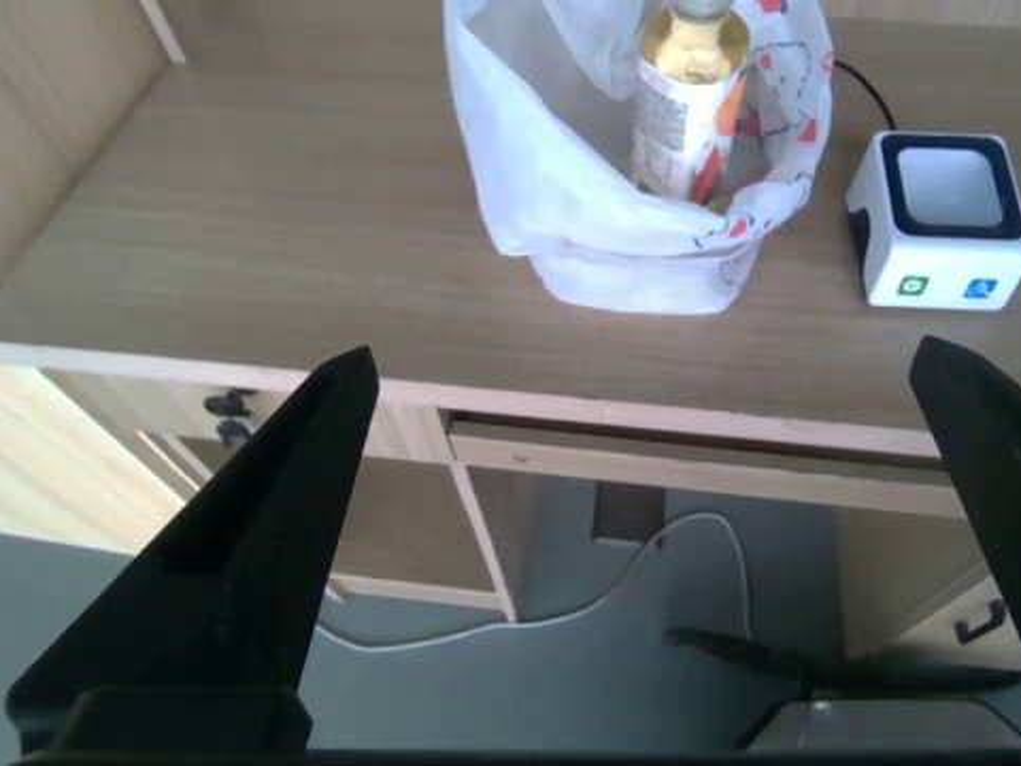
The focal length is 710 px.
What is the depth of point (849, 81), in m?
0.635
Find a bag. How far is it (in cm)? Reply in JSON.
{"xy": [630, 252], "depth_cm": 42.1}
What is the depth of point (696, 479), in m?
0.569
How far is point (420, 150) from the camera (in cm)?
58.6
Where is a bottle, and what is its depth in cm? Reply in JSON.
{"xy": [696, 39], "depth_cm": 41.7}
